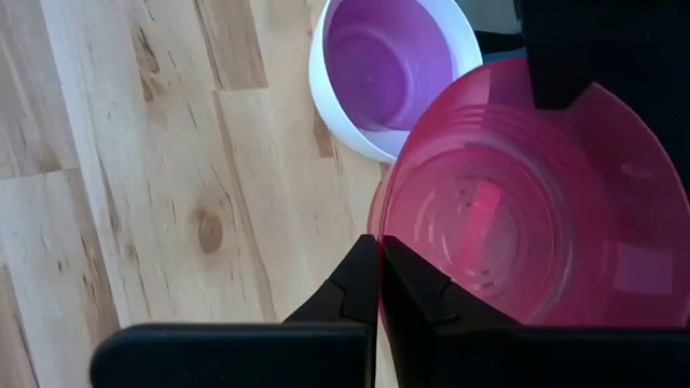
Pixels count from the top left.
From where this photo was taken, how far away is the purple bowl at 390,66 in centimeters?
33.2 cm
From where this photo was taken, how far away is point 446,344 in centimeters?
5.2 cm
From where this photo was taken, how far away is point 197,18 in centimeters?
25.9 cm
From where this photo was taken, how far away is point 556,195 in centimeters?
14.0 cm
